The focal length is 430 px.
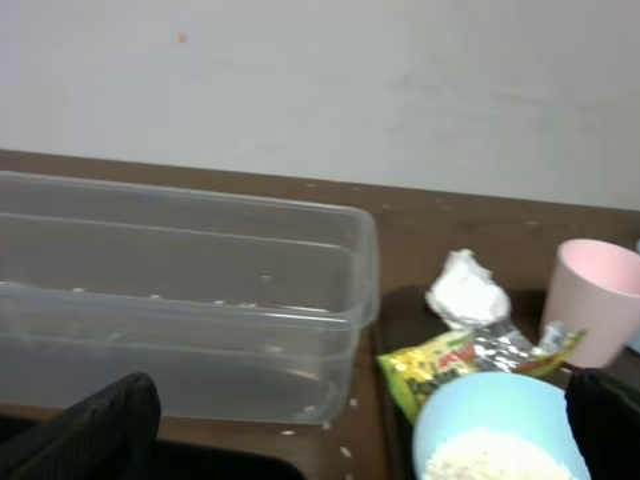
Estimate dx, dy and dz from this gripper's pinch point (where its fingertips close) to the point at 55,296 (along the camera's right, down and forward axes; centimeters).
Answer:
(-13.9, -0.6, 13.3)

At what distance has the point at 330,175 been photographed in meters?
0.62

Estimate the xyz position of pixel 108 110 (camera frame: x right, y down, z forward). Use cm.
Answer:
(-28.0, -17.4, 60.7)

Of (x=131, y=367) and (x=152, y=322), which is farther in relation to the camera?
(x=131, y=367)

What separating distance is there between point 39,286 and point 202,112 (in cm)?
30.4

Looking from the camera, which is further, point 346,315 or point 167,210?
point 167,210

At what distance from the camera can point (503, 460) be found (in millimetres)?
242

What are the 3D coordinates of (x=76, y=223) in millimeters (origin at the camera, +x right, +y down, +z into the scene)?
(-189, -13, 358)

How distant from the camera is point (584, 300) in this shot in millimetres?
287

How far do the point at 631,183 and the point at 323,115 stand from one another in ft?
1.49

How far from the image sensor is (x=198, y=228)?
349 mm

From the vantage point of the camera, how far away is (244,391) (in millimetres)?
264

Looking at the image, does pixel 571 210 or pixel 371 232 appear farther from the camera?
pixel 571 210

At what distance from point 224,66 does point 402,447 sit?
490 mm

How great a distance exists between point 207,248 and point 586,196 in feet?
1.79

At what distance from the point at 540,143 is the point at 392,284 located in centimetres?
33.1

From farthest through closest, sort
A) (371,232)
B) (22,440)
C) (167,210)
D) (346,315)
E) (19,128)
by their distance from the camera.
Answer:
(19,128) > (167,210) > (371,232) > (346,315) > (22,440)

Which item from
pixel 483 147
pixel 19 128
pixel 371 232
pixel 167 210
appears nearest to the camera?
pixel 371 232

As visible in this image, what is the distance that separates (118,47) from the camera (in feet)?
1.85

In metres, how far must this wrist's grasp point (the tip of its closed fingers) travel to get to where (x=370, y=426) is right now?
0.20

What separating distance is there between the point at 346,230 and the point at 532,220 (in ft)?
1.13

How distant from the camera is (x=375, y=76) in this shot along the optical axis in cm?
54.8

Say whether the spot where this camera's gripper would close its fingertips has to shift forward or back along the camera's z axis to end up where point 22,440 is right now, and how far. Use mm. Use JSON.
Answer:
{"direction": "back", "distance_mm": 26}

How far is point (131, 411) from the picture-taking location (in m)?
0.09

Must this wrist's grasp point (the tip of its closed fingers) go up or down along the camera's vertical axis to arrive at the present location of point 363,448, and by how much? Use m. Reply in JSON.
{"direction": "down", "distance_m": 0.094}

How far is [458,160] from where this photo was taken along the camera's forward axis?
593 millimetres

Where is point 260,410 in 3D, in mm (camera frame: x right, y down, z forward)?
(-36, 106, 274)
